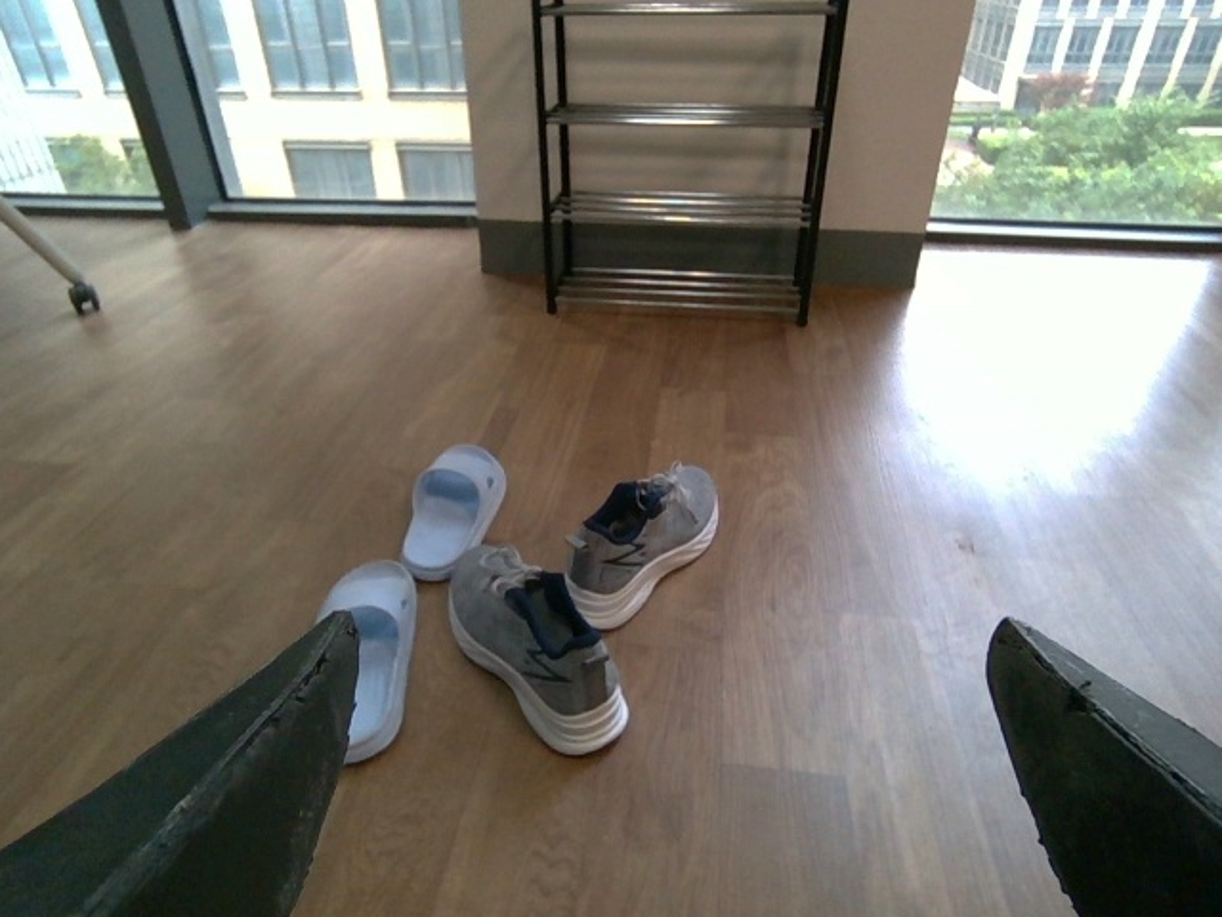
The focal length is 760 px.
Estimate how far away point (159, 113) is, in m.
1.903
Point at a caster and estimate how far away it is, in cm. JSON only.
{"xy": [83, 295], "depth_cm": 154.5}
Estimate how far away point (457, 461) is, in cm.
95.0
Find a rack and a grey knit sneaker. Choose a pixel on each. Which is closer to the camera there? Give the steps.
Rack: pixel (569, 205), depth ≈ 157.0 cm
Grey knit sneaker: pixel (516, 621), depth ≈ 70.5 cm
Compare the depths: 70.5 < 157.0
Answer: grey knit sneaker
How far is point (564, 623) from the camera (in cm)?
67.8
